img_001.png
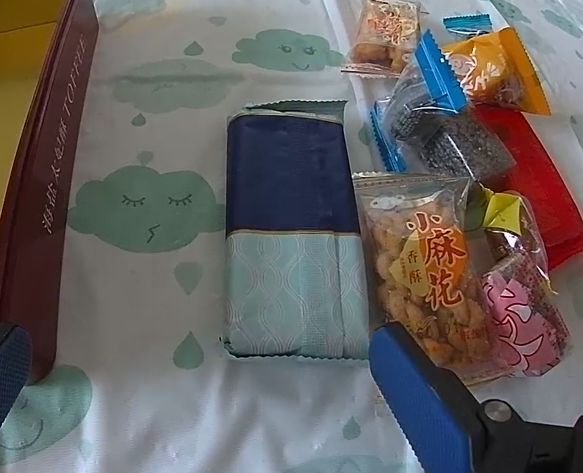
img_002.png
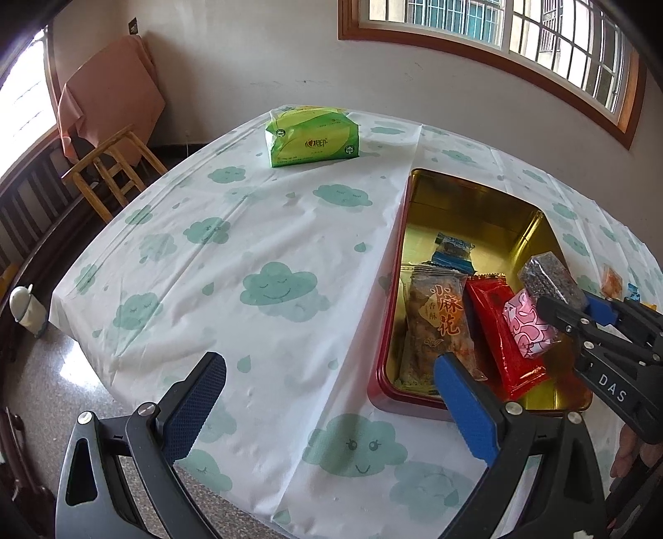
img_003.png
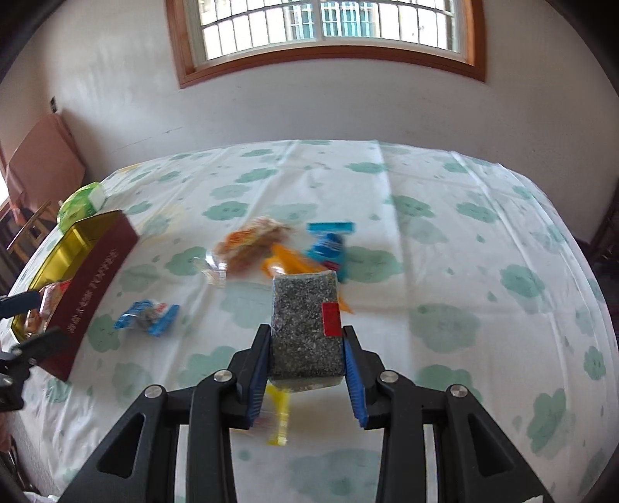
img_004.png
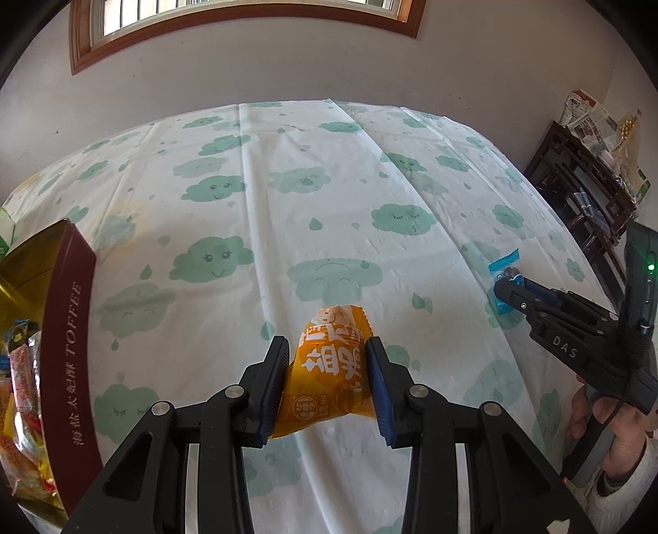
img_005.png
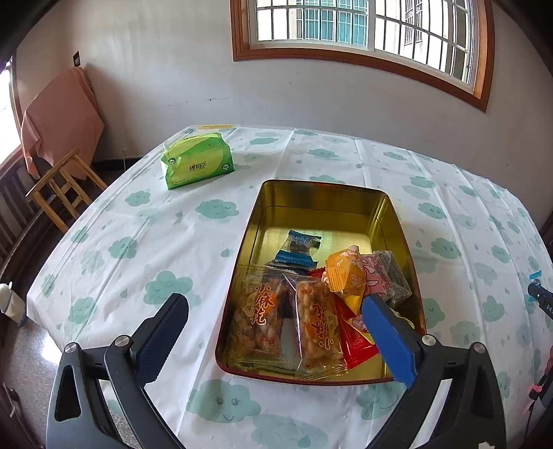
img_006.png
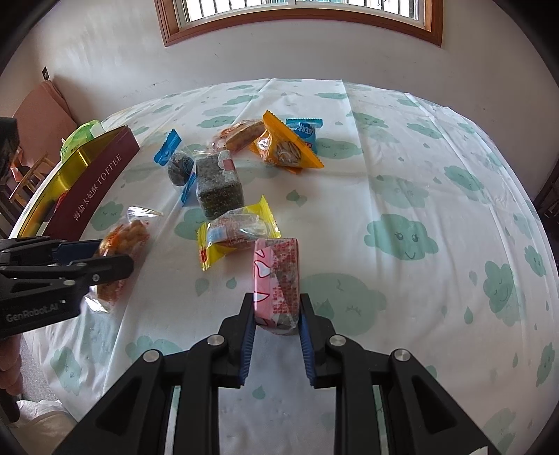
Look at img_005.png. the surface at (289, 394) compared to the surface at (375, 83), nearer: The surface at (289, 394)
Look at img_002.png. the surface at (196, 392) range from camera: 7.7 cm
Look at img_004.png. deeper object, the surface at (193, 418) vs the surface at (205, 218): The surface at (205, 218)
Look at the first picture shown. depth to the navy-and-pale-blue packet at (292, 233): 15.8 cm
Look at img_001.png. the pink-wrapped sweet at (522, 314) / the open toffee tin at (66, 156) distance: 20.8 cm
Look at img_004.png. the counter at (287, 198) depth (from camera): 22.8 cm
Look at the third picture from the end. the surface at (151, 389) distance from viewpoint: 12.1 cm
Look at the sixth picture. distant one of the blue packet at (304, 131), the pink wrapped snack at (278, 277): The blue packet
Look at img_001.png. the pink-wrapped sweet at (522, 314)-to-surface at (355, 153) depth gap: 5.9 cm
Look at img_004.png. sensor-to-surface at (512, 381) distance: 15.4 cm
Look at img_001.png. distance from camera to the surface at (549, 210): 19.0 cm
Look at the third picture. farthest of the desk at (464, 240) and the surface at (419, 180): The surface at (419, 180)
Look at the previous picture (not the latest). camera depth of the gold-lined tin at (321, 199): 29.2 cm
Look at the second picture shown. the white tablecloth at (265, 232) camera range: 26.0 cm
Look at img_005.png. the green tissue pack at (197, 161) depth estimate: 35.1 cm
